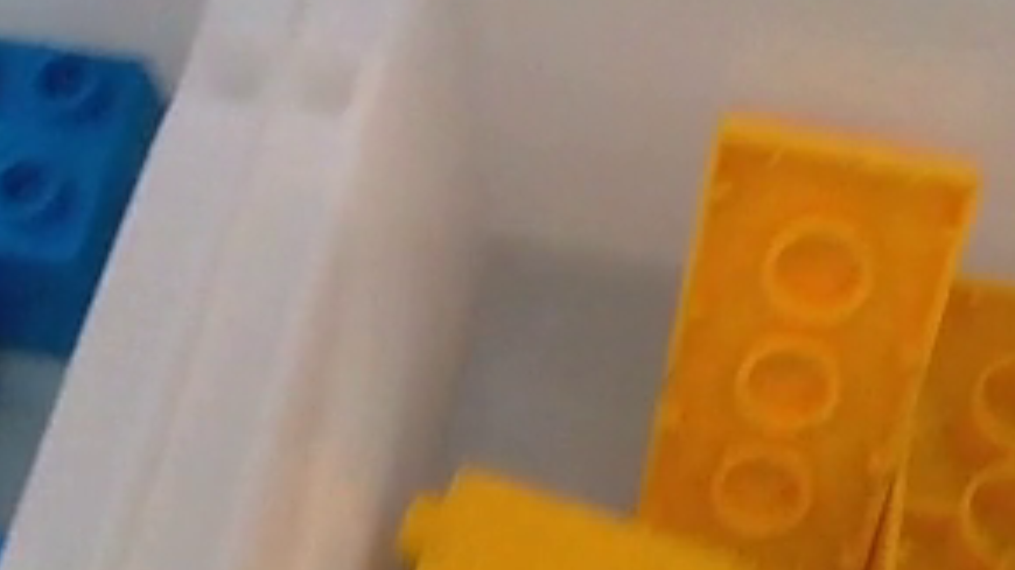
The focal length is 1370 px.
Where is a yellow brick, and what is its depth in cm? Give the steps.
Location: (831, 236)
Endpoints: (672, 337), (914, 392)
Size in the image = √((914 − 672)² + (392 − 337)²) = 248 px
True size ≈ 3.1 cm
Distance from the camera = focal length × true size ÷ size in the image = 1370 × 3.1 ÷ 248 = 17.1 cm
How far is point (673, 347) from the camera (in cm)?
17.3
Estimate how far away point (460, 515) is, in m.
0.168
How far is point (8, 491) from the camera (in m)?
0.204
